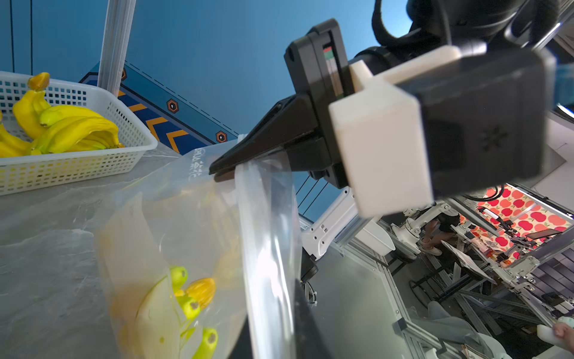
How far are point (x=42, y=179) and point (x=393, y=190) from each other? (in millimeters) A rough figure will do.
roughly 570 millimetres
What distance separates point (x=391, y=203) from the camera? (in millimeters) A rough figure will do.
roughly 63 millimetres
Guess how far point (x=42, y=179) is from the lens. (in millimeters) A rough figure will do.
roughly 373 millimetres
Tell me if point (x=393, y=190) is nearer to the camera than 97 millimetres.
yes
